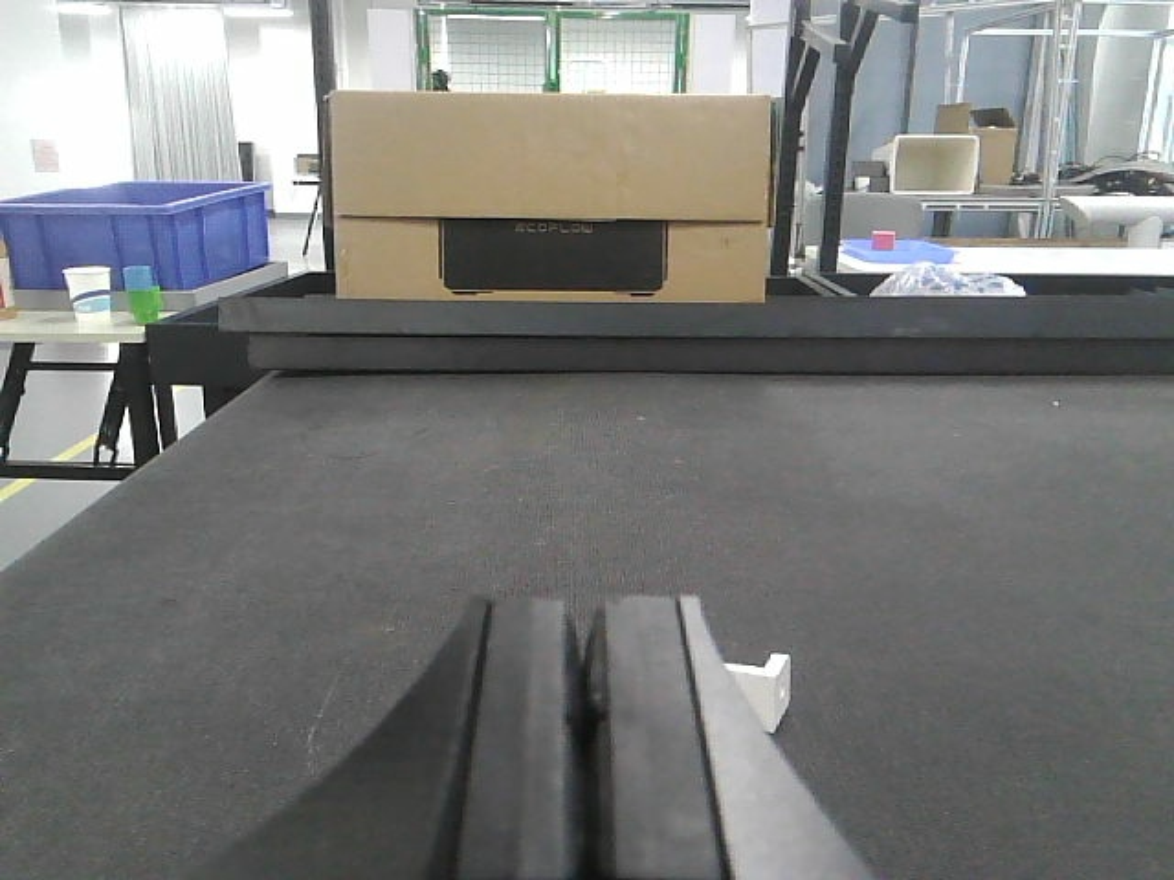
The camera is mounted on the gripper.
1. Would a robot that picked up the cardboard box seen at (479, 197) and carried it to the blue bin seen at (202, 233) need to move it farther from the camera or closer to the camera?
farther
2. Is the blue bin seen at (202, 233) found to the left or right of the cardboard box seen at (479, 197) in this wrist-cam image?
left
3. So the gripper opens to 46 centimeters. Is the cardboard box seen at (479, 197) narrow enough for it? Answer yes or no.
yes
